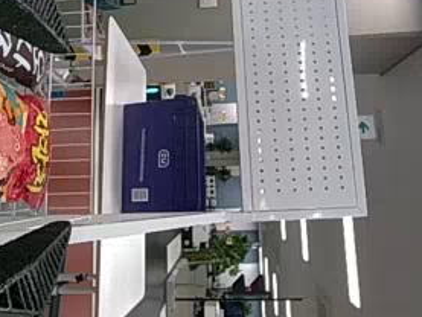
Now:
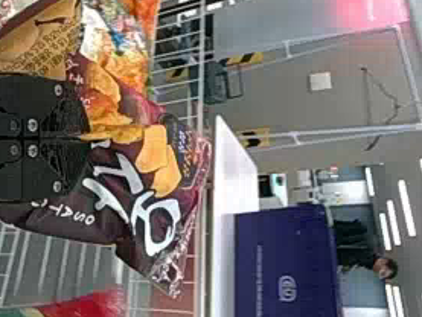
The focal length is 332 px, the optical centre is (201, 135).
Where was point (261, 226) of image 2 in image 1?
[144, 113]
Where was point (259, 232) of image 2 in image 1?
[143, 118]
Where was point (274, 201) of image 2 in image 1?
hidden
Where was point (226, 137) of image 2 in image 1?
[118, 41]
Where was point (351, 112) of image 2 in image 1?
[230, 29]
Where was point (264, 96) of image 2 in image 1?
[156, 7]
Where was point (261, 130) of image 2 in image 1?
[152, 40]
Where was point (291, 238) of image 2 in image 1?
[168, 122]
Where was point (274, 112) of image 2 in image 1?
[166, 23]
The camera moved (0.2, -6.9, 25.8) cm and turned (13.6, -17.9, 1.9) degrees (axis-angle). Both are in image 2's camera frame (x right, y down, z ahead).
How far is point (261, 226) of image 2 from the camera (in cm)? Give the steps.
Same point in image 1: (144, 113)
Lens distortion: small
With the camera's turn undone = (144, 113) rotated by (-13.6, 17.9, -1.9) degrees = (250, 193)
Parallax in y = 193 - 226 = -33 px
Pixels from centre = 193 - 135 = 58 px
Depth = (focal length * move down - pixels from centre * move ahead) / parallax = (332 * (-6.9) - 58 * 25.8) / (-33) = (-2290.8 - 1496.4) / (-33) = -3787.2 / (-33) = 114.8 cm
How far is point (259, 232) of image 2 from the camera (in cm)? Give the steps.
Same point in image 1: (143, 118)
Lens distortion: small
With the camera's turn undone = (143, 118) rotated by (-13.6, 17.9, -1.9) degrees = (249, 198)
Parallax in y = 198 - 232 = -34 px
Pixels from centre = 198 - 135 = 63 px
Depth = (focal length * move down - pixels from centre * move ahead) / parallax = (332 * (-6.9) - 63 * 25.8) / (-34) = (-2290.8 - 1625.4) / (-34) = -3916.2 / (-34) = 115.2 cm
